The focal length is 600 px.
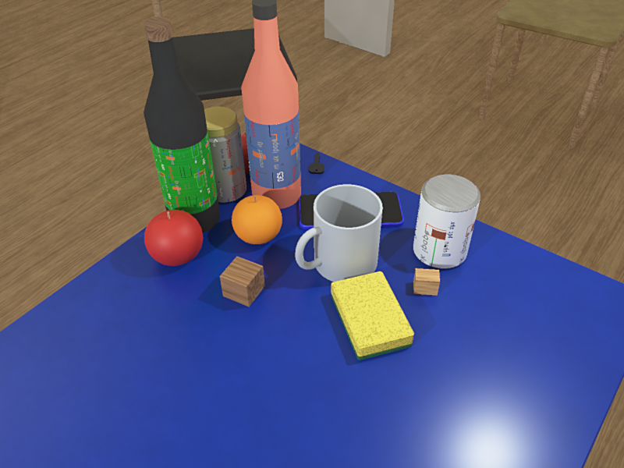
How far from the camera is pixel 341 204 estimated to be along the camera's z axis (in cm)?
81.6

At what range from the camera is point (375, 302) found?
2.442 feet

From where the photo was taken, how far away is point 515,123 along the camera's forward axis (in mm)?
2567

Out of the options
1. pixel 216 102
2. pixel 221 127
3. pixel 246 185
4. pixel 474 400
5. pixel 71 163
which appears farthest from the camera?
pixel 216 102

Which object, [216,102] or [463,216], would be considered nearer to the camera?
[463,216]

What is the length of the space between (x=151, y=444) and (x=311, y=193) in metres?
0.45

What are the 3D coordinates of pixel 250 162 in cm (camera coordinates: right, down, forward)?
(-8.9, -10.4, 87.6)

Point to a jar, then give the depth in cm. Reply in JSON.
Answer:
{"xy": [226, 153], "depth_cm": 85.7}

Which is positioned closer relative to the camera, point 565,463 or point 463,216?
point 565,463

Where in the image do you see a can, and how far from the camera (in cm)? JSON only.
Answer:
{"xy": [445, 221], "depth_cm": 75.6}

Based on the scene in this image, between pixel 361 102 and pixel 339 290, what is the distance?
2.06 metres

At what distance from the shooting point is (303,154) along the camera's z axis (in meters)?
1.01

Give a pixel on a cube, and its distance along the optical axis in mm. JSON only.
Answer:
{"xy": [242, 281], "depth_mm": 753}

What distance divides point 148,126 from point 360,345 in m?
0.38

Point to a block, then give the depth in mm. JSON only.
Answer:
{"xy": [426, 281], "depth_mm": 770}

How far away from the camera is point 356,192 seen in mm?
799

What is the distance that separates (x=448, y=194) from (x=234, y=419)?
374 millimetres

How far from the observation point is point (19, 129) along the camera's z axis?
2570mm

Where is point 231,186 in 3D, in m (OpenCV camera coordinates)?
(-0.120, -0.070, 0.899)

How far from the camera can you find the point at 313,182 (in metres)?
0.96

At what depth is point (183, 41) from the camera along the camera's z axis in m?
2.14
